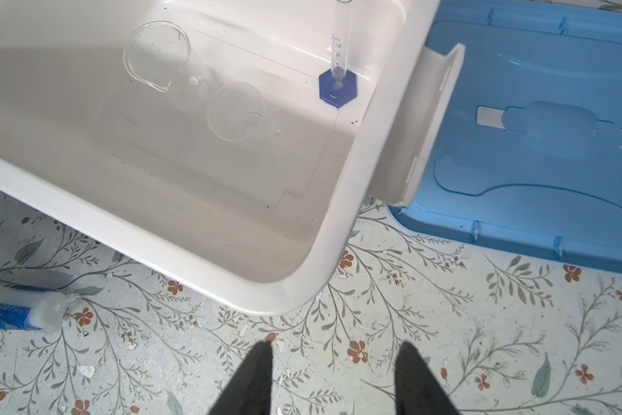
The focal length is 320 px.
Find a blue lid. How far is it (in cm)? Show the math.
Pixel: (594, 162)
Opposite edges: (574, 264), (618, 13)
Span in the image = √((618 − 574)² + (264 − 13)²) = 255 px
True span ≈ 24.7 cm
Distance = focal length × true span / span in the image = 320 × 24.7 / 255 = 31.0 cm
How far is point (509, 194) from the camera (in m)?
0.31
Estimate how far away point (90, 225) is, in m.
0.15
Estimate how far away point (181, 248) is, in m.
0.14
